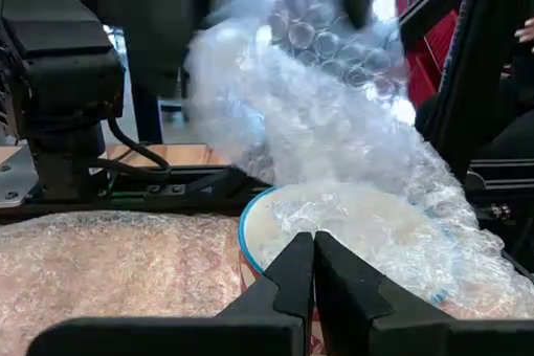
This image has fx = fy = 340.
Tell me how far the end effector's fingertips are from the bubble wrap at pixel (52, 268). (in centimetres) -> The bubble wrap at pixel (52, 268) is 22.6 cm away.
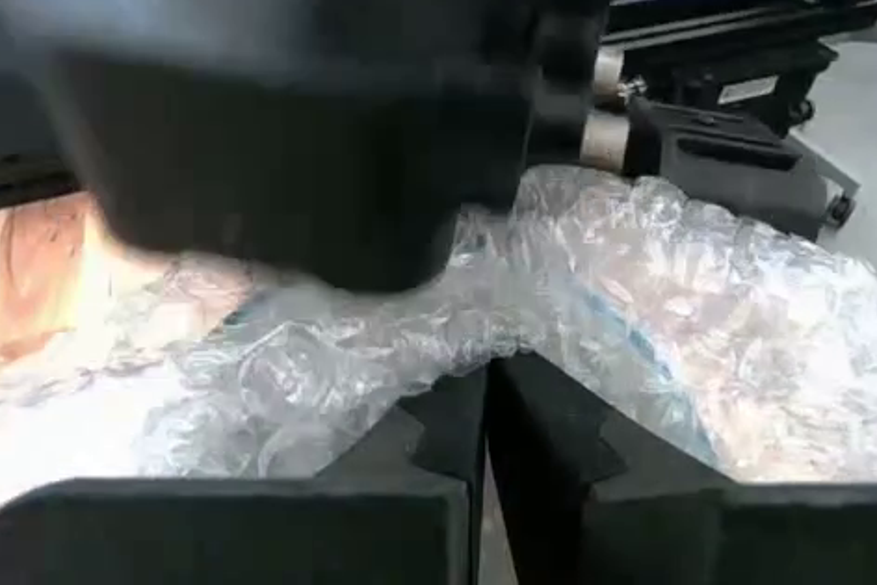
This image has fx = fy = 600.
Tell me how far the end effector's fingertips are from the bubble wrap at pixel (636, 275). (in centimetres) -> The bubble wrap at pixel (636, 275) is 4.3 cm away.
